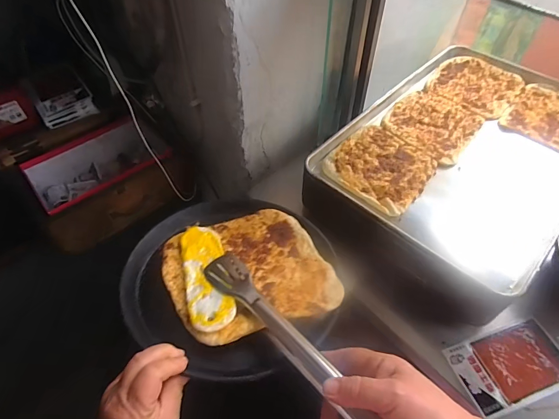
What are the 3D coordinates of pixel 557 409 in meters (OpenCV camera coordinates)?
(0.403, 0.291, 0.516)

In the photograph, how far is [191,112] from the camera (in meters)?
0.79

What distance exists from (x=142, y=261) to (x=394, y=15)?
96.3cm

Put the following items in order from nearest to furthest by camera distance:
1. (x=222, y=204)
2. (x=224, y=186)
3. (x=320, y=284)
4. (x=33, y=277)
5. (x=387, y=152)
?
(x=320, y=284) < (x=222, y=204) < (x=387, y=152) < (x=224, y=186) < (x=33, y=277)

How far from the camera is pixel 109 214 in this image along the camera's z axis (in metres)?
0.80

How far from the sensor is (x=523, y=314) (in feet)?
1.93

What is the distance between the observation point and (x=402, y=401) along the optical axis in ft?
0.87

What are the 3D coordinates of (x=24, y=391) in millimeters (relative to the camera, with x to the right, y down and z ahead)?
(-782, 559, 1092)

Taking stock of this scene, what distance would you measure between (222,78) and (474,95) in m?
0.57

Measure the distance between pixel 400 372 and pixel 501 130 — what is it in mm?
648

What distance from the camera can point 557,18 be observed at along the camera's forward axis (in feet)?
2.71

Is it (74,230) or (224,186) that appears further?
(224,186)

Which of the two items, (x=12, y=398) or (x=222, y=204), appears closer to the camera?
(x=222, y=204)

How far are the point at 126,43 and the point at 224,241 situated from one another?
0.59 m

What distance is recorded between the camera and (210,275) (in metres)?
0.42

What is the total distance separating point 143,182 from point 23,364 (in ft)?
2.40

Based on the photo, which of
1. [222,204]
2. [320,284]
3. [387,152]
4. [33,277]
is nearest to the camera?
[320,284]

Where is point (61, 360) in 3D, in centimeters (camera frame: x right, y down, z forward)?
(-72.1, 50.0, 117.9)

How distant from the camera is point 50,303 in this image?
1077 mm

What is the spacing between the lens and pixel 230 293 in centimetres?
40.0

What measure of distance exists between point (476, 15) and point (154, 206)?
0.97 metres

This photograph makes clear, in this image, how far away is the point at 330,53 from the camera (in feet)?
2.45

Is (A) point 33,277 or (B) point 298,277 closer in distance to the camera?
(B) point 298,277
